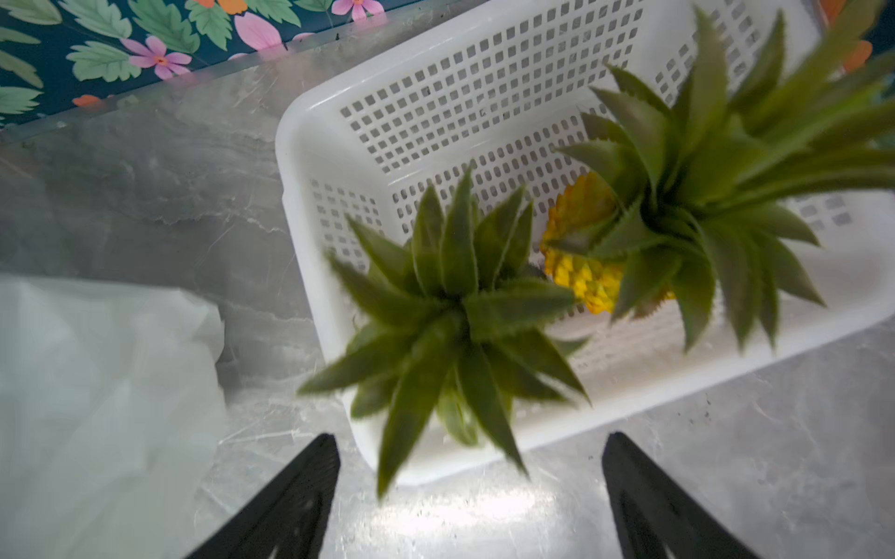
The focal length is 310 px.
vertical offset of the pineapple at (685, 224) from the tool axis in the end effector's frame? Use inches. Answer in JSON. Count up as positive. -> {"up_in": 2.0}
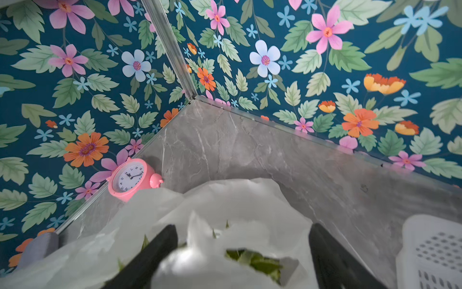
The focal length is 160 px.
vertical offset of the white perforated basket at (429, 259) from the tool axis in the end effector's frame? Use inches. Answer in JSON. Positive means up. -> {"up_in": -7.6}
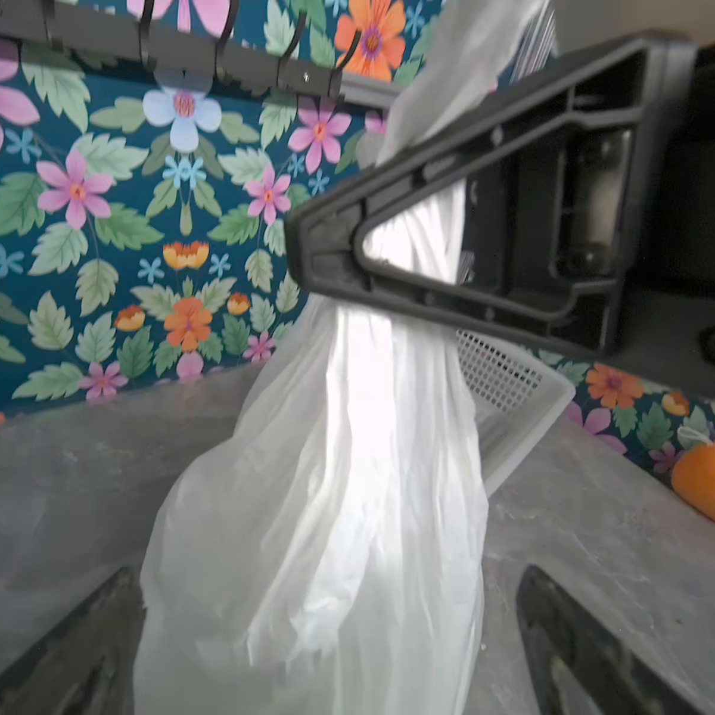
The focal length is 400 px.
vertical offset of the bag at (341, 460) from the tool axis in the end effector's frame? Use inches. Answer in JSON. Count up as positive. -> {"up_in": 0.8}
